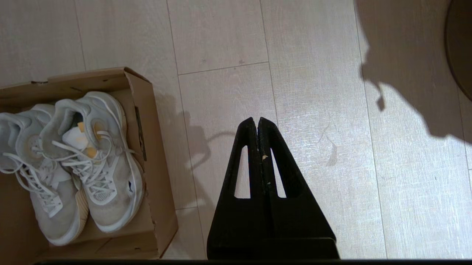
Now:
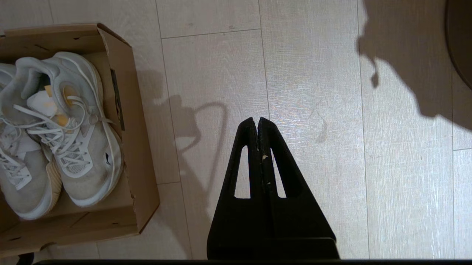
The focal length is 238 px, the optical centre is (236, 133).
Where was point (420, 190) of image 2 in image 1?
[438, 211]
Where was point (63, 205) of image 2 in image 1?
[90, 231]
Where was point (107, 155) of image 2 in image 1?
[129, 183]
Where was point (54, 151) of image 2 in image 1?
[84, 181]
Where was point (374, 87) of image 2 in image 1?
[380, 110]
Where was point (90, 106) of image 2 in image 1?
[115, 139]
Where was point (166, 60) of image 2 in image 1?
[183, 94]
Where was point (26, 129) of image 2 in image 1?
[60, 162]
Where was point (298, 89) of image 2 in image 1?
[306, 116]
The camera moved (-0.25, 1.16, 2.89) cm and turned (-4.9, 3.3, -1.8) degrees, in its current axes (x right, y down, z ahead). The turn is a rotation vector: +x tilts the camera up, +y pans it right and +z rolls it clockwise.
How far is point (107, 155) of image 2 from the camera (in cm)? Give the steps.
Match in image 1: (129, 183)
Lens distortion: small
Without the rotation = (129, 183) rotated by (4.9, -3.3, 1.8) degrees = (112, 160)
Disparity in x = 112 - 107 = 5 px, too small to triangulate
Estimated depth ≈ 43.3 cm
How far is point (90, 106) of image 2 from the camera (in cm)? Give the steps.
Match in image 1: (115, 139)
Lens distortion: small
Without the rotation = (115, 139) rotated by (4.9, -3.3, 1.8) degrees = (97, 114)
Disparity in y = 114 - 106 = 8 px, too small to triangulate
Estimated depth ≈ 40.9 cm
